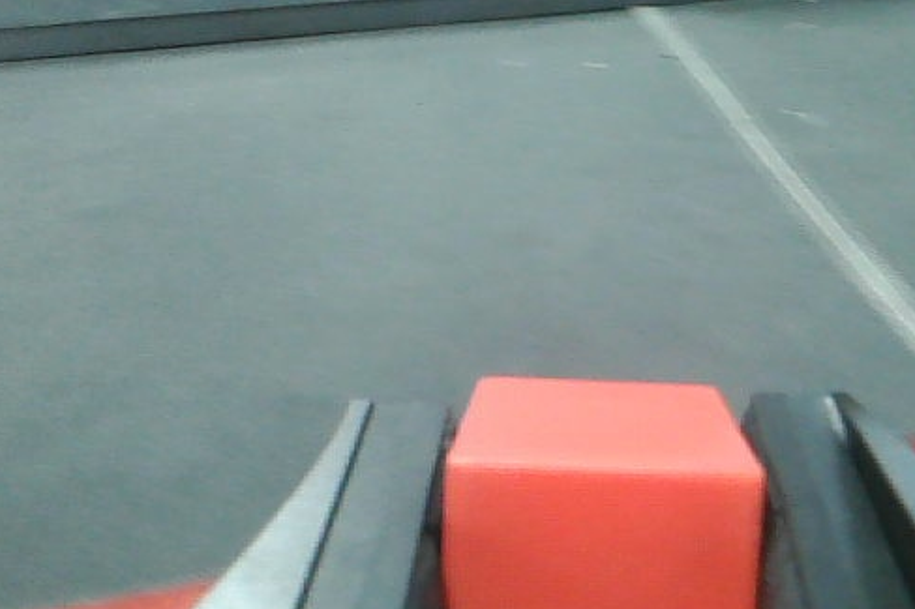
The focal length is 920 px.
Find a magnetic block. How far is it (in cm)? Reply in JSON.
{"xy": [604, 536], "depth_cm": 9.1}
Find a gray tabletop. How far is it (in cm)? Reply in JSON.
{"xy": [460, 199], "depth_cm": 75.4}
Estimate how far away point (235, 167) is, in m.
0.82
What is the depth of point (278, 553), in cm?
8.3
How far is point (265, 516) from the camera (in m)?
0.46
